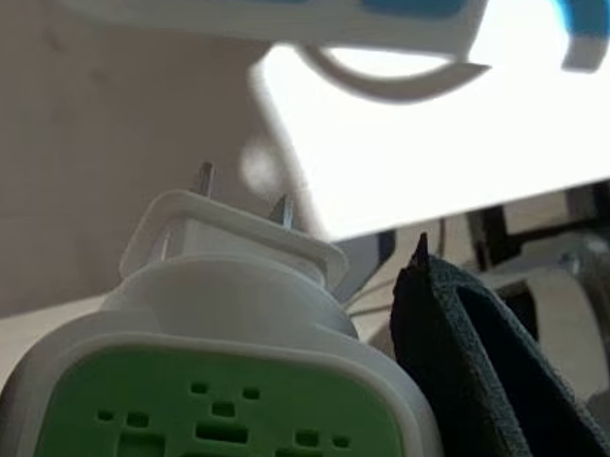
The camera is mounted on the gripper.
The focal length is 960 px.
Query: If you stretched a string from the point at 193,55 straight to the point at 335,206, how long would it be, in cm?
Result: 6.0
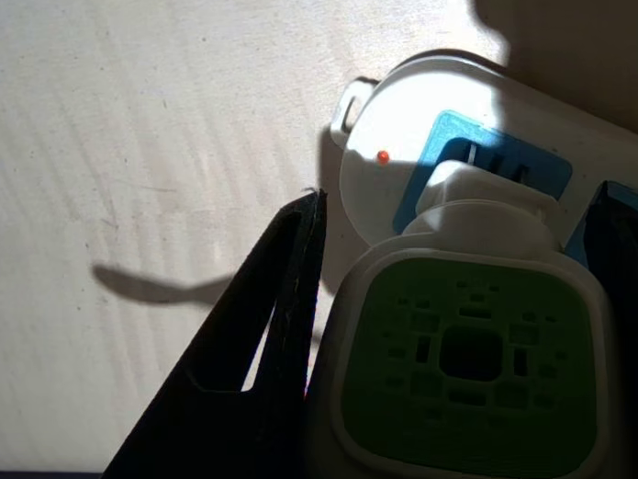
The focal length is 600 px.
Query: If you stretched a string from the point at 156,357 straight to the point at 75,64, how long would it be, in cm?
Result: 10.9
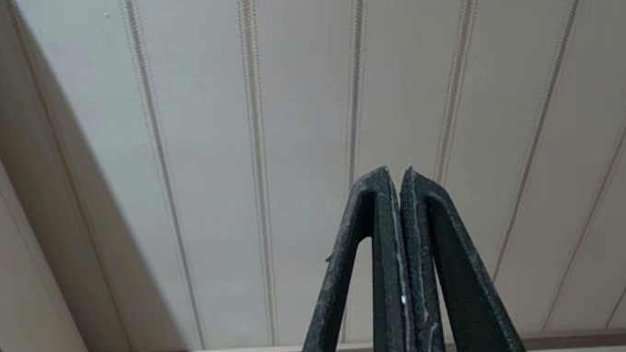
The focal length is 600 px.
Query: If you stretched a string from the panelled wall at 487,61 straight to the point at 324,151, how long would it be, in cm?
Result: 24.0
